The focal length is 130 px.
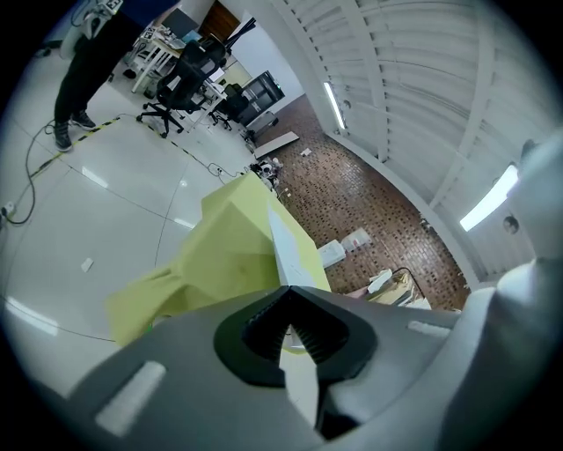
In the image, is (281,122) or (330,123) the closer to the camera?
(330,123)

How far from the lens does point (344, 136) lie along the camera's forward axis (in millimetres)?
3490

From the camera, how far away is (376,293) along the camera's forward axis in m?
1.472

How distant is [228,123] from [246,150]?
106.5 centimetres

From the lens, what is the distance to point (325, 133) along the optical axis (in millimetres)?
3930

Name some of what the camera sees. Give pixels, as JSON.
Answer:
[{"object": "book", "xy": [288, 253]}]

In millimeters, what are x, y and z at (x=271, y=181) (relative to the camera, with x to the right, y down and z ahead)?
(-287, -844, 2609)

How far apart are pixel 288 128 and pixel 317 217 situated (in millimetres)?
4793

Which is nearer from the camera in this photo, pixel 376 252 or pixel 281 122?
pixel 376 252

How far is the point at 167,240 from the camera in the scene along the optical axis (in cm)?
74.3

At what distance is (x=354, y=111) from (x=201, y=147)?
342.2 centimetres

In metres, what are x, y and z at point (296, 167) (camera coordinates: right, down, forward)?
(0.322, -1.695, 3.917)

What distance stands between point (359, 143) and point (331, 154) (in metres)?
0.871

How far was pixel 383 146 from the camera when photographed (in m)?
2.280

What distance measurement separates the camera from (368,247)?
7.056 ft

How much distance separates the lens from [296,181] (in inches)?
144.48

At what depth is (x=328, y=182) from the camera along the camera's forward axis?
3118 millimetres
